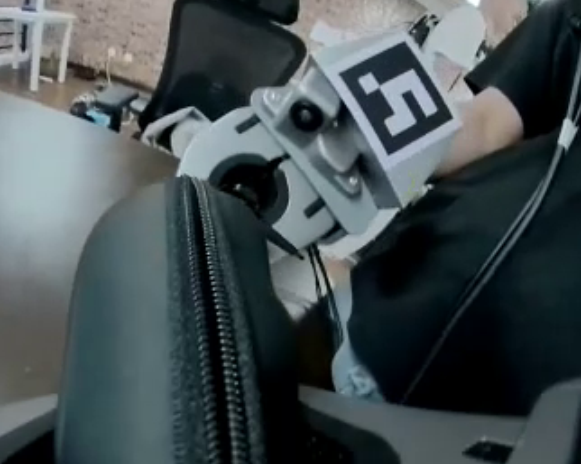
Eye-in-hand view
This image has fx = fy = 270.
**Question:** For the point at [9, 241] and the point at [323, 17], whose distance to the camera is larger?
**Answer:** point at [323, 17]

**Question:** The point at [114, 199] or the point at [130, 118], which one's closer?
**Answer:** point at [114, 199]

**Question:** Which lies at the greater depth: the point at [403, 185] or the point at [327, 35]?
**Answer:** point at [327, 35]

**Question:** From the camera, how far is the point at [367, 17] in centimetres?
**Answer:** 288

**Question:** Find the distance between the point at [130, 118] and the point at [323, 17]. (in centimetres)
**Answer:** 244

